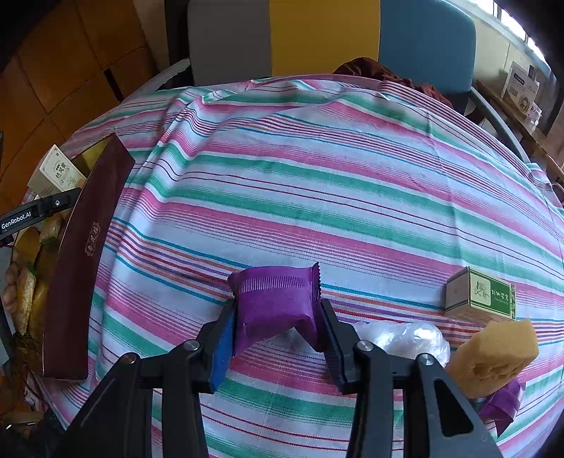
Question: Which of the two, the spot at <312, 196> or the purple sachet seen at <279, 303>, is further from the camera? Answer in a sentence.
Answer: The spot at <312, 196> is deeper.

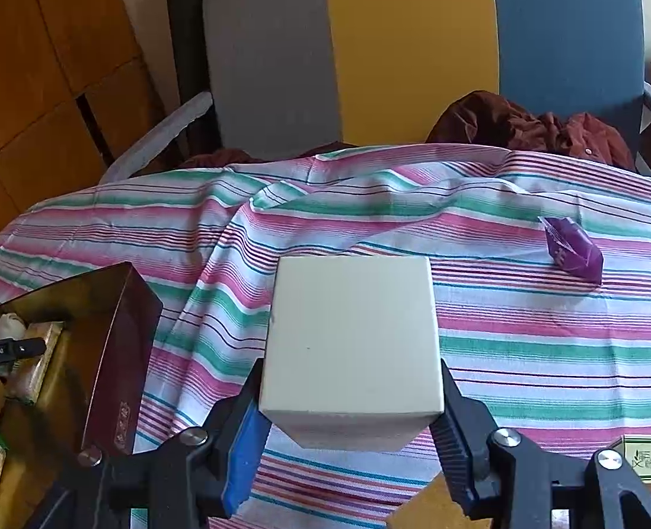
Question: Which of the two, the striped tablecloth seen at <594, 341> or the cream-coloured block seen at <351, 347>, is further from the camera? Answer in a sentence.
Answer: The striped tablecloth is deeper.

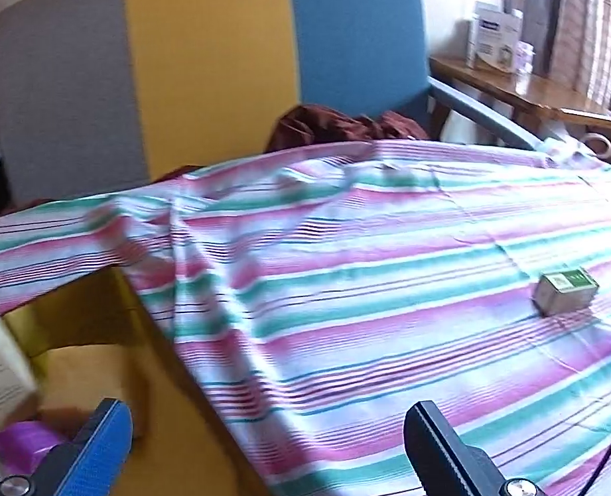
Question: Which of the two, the spot at <581, 418> or the spot at <108, 410>, is further from the camera? Answer in a sentence.
Answer: The spot at <581, 418> is deeper.

